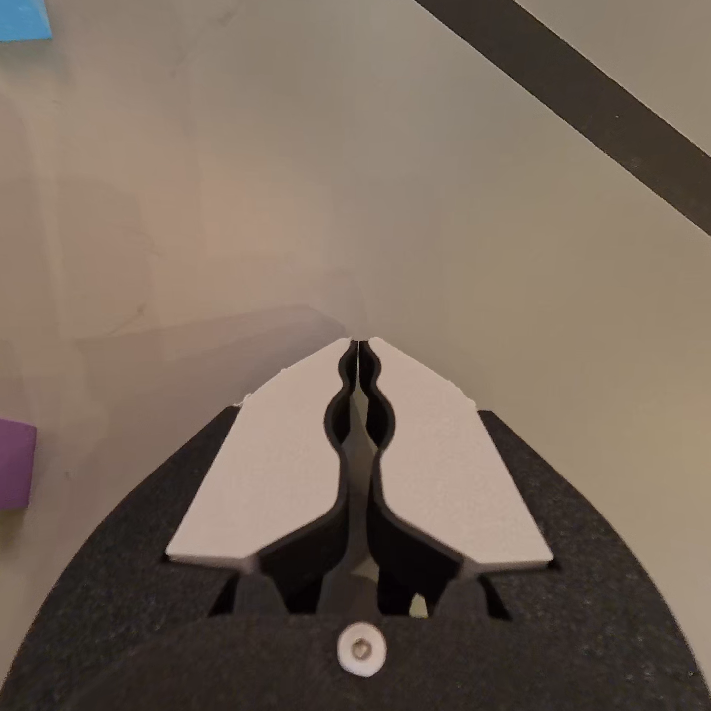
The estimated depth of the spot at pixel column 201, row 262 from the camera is 15 cm.
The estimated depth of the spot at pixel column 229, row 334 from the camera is 15 cm.
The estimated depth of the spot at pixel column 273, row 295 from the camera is 15 cm.
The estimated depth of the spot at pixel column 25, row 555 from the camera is 12 cm.
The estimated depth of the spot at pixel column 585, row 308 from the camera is 18 cm.
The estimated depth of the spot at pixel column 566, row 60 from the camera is 22 cm.
